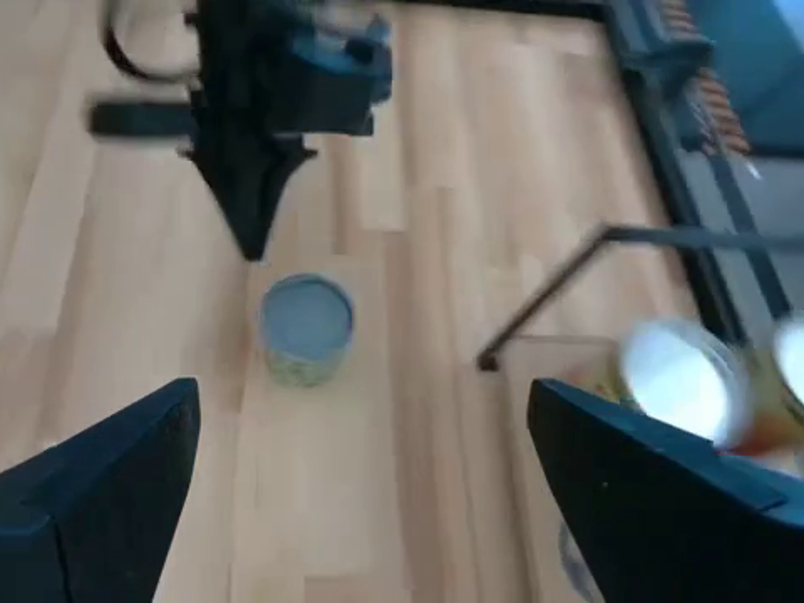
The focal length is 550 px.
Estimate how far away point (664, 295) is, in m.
0.474
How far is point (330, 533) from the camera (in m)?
0.364
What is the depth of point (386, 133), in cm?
52.6
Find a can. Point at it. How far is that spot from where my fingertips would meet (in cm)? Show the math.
Where the fingertips would meet: at (375, 398), depth ≈ 10.9 cm
Can: at (309, 309), depth ≈ 36.3 cm
Ahead = object depth − fingertip depth = 36.3 − 10.9 = 25.4 cm
Right of the fingertips ≈ -1.9 cm
Down from the fingertips ≈ -1.6 cm
Distance = √(ahead² + right² + down²) = √(25.4² + (-1.9)² + (-1.6)²) = 25.5 cm
